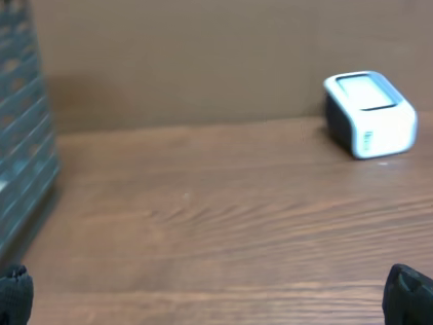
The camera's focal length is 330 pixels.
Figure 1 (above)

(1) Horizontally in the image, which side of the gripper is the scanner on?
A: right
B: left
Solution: A
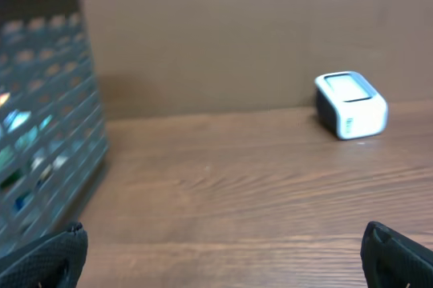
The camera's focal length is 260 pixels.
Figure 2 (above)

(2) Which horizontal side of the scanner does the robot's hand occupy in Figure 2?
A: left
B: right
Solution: A
